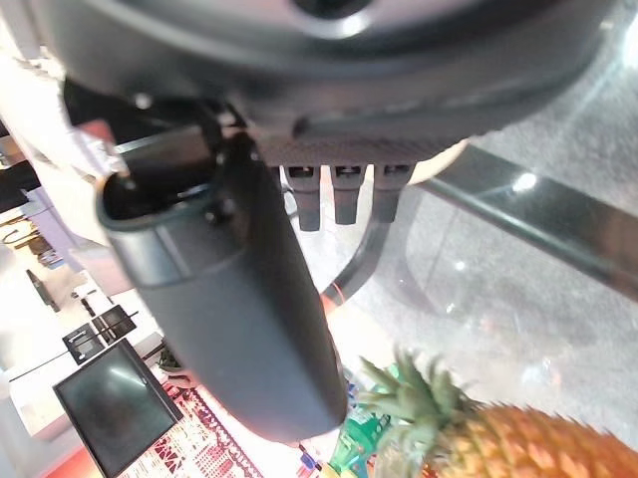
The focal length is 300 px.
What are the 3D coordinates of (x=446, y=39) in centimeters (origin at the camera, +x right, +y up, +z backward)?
(2.0, 3.2, -4.6)

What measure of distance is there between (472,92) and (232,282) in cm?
5.7

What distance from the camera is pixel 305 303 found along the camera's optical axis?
7.5 cm

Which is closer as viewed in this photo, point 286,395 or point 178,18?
point 178,18

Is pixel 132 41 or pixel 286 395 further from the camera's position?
pixel 286 395

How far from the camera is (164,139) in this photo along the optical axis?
51 mm

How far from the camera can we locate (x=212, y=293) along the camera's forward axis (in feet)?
0.20

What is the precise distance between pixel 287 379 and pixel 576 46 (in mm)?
89

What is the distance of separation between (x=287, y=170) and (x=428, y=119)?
2.55 inches

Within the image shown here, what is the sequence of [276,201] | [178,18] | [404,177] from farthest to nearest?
[404,177]
[276,201]
[178,18]

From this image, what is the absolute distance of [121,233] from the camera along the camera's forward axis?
0.05 meters

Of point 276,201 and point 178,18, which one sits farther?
point 276,201

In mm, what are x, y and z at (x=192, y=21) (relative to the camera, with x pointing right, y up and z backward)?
(-18, 33, -43)

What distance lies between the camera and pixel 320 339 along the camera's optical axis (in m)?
0.08

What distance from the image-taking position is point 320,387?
0.273 feet

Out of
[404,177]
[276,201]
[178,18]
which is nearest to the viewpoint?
[178,18]

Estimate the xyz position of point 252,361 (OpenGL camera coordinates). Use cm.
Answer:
(-1.5, -2.7, -7.0)

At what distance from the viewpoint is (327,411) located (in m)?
0.09

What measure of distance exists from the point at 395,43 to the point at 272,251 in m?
0.04

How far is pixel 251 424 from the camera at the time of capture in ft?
0.27

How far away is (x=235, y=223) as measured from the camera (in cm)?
5.7

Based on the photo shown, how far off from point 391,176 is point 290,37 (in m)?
0.08
